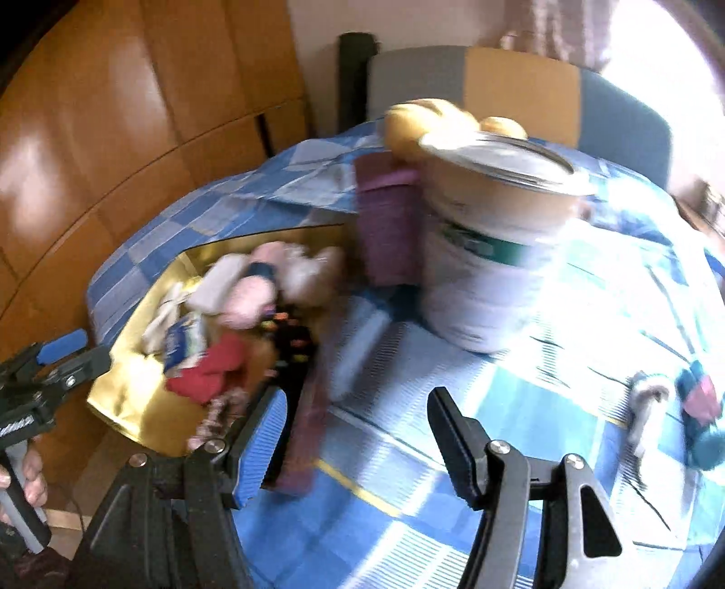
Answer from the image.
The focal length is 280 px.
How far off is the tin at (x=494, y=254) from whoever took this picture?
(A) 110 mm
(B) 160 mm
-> B
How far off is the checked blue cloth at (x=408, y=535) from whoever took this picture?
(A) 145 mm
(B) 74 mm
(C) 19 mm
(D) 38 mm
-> A
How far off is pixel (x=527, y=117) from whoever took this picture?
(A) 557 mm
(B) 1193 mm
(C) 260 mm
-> A
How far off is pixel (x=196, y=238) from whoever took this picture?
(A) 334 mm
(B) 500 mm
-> B
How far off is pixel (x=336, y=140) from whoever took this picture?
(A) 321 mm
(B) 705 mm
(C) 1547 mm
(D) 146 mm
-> B
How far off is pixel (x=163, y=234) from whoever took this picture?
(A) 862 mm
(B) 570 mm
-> B
